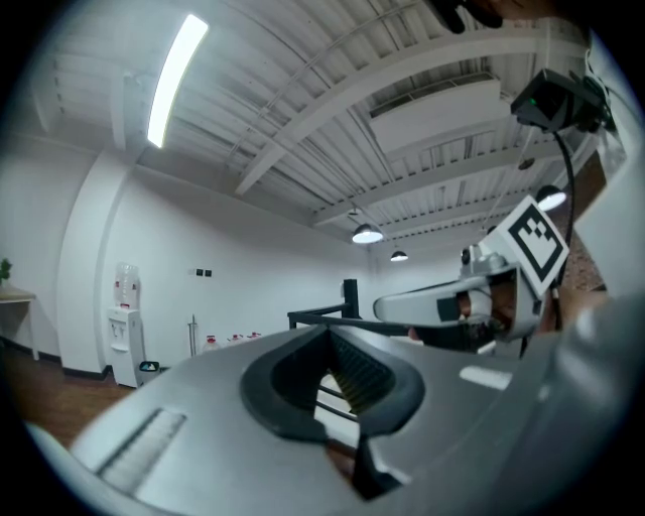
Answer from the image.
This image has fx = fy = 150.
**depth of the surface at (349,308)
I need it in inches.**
I'd say 73.8 inches.

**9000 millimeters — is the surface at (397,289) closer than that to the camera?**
yes

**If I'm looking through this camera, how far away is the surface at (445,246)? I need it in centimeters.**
Close to 403.4 centimeters.

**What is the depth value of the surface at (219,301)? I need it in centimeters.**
That's 171.1 centimeters.

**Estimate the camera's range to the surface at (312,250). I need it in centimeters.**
I'd say 329.5 centimeters.

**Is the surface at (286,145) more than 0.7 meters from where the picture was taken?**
yes

